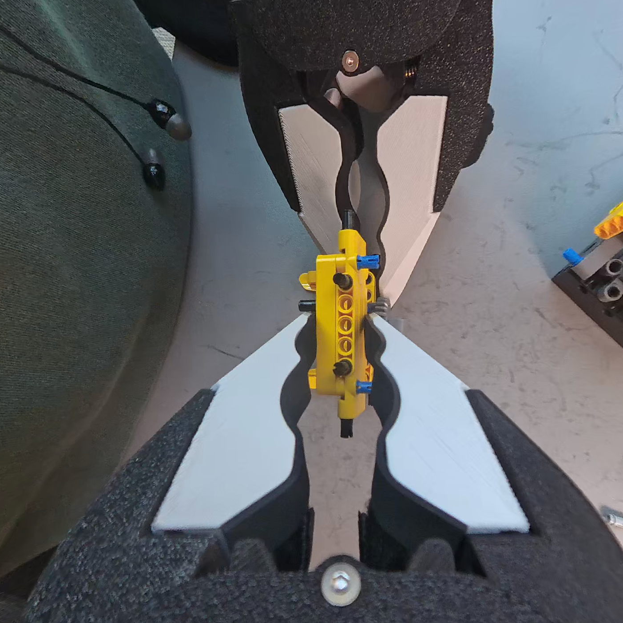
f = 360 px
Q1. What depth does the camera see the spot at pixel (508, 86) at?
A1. Roughly 20.8 centimetres.

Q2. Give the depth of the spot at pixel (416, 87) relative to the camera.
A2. Roughly 13.2 centimetres.

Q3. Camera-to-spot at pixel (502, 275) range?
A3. Roughly 19.9 centimetres.

